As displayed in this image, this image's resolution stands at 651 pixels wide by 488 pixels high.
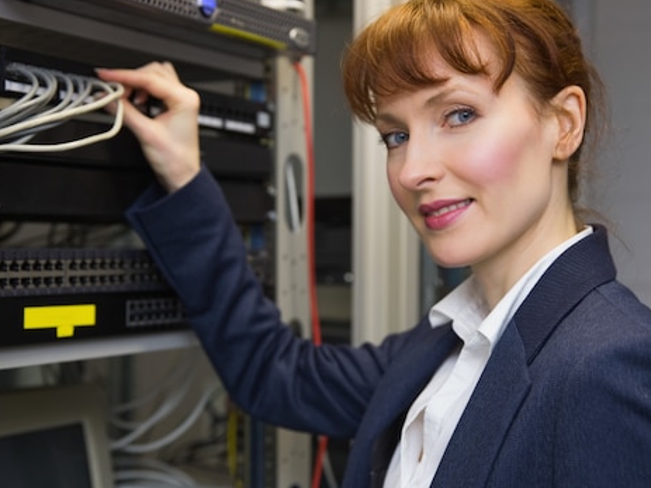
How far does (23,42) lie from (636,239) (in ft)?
5.19

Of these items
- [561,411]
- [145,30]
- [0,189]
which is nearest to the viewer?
[561,411]

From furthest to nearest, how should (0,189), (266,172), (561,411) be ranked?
(266,172) → (0,189) → (561,411)

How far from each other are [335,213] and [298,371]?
0.81 metres

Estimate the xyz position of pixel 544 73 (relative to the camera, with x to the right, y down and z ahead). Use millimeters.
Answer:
(252, -196, 1045)

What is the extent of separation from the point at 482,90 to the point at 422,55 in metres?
0.08

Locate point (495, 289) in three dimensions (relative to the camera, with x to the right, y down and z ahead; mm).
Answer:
(215, 57, 1146)

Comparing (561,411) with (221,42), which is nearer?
(561,411)

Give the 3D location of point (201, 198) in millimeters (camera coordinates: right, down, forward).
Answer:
(-175, -64, 1278)

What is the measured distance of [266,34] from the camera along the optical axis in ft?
4.57

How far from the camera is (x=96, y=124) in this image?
1.21 meters

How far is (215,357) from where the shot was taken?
1.37 m

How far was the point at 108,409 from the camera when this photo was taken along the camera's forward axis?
1.72 meters

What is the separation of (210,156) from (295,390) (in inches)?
15.1

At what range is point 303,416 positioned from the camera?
1.40 m

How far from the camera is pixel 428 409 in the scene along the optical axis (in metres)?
1.10

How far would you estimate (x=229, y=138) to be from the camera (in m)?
1.46

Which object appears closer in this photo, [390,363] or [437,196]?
[437,196]

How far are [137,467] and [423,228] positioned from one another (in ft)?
2.83

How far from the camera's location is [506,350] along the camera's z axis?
102 cm

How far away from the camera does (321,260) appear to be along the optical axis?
2.17 metres

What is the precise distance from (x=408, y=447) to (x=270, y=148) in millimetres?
596

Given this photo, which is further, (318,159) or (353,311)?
(318,159)
